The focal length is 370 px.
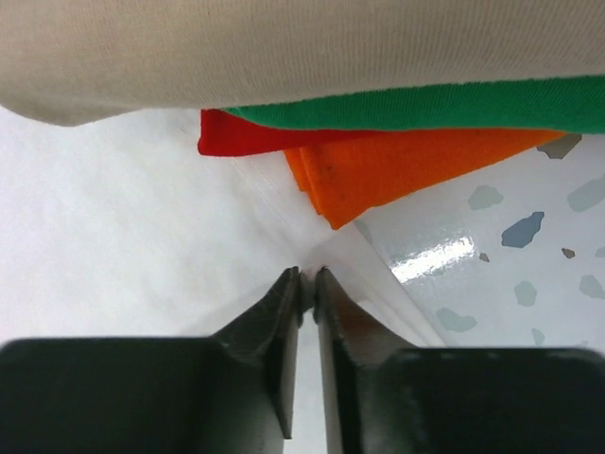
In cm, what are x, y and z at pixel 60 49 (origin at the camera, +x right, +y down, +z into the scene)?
(-4.3, -3.1, 6.3)

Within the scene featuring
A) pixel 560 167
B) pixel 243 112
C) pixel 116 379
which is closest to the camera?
pixel 116 379

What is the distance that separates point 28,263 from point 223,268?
0.092 m

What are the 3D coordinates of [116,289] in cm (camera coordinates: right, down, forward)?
(-9.0, 2.6, 17.1)

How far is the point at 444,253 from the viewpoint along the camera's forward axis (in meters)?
0.159

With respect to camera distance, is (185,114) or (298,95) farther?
(185,114)

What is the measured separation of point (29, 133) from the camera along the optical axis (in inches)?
6.17

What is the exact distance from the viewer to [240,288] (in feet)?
0.549

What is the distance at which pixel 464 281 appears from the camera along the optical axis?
0.528 ft

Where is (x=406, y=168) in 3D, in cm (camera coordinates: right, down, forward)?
(3.4, -2.2, 13.0)

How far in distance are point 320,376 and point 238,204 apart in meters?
0.089

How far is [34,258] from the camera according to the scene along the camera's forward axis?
170 millimetres

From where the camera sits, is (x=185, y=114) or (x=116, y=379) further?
(x=185, y=114)

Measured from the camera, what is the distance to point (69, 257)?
0.169 metres

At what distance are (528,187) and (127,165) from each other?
0.167 metres

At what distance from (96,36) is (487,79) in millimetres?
65

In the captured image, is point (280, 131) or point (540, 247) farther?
point (540, 247)

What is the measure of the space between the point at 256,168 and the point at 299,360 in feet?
0.296

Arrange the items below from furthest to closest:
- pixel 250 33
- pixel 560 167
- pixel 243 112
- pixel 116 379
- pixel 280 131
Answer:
pixel 560 167
pixel 280 131
pixel 243 112
pixel 250 33
pixel 116 379

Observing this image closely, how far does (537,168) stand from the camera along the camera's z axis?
0.148 m

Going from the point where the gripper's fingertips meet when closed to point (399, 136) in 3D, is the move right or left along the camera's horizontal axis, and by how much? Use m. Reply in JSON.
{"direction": "right", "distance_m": 0.032}

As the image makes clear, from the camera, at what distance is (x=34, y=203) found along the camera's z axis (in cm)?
16.4

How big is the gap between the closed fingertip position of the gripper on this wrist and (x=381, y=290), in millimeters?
37

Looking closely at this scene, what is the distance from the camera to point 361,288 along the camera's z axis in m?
0.164

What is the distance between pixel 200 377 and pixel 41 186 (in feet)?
0.533

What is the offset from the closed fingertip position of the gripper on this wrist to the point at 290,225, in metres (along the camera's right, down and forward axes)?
(-0.007, -0.021, 0.010)

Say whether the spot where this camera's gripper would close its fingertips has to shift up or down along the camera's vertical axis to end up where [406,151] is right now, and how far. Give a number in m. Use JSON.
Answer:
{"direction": "up", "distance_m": 0.046}
